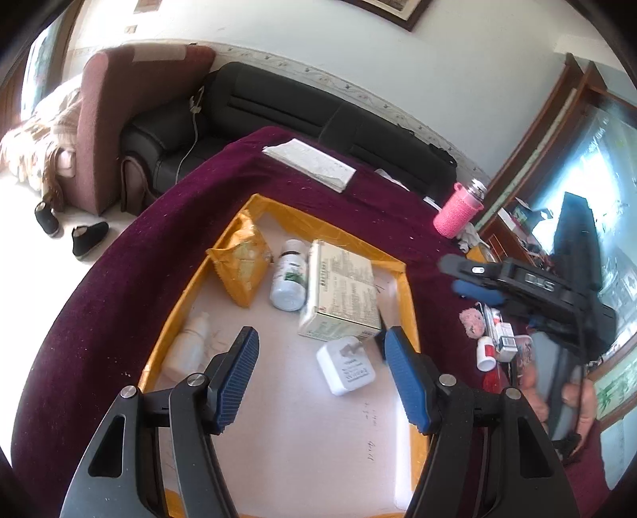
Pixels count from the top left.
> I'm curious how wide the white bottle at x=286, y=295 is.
Measured across, the white bottle at x=286, y=295 comes to 3.1 cm.
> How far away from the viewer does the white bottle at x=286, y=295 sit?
In camera coordinates, the white bottle at x=286, y=295 has a depth of 22.1 cm.
